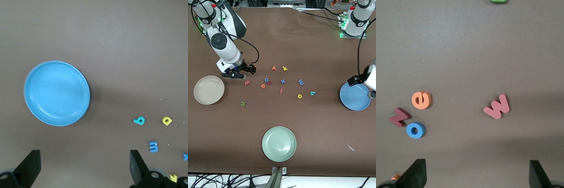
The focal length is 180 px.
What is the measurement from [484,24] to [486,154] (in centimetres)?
18.1

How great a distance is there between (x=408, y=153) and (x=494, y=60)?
195 millimetres

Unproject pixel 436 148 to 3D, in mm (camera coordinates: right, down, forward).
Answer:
(-51, 84, 275)

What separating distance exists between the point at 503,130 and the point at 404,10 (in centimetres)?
21.1

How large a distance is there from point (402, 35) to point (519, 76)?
170 millimetres

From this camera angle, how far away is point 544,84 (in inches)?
8.87

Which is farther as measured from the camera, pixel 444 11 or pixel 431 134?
pixel 431 134

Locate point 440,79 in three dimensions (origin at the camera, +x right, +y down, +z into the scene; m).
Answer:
(-0.040, -0.020, 0.255)

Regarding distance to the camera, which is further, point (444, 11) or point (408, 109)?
point (408, 109)

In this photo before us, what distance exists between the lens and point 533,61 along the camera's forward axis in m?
0.224

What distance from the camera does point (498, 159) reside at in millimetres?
256

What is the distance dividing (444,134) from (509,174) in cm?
11.6

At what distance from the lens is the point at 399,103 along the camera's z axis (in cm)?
27.5

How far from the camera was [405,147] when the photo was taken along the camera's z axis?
0.285 m

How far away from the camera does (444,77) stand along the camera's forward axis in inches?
9.98

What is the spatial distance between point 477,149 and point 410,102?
12.0cm

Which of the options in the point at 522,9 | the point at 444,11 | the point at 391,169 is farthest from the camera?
the point at 391,169

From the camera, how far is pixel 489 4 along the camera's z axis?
225mm

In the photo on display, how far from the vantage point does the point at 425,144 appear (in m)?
0.277

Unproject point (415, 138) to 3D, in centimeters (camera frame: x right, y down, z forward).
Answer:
(-8.0, 6.6, 26.9)

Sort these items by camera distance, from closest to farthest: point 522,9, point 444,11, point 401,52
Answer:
1. point 522,9
2. point 444,11
3. point 401,52

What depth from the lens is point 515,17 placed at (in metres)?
0.221
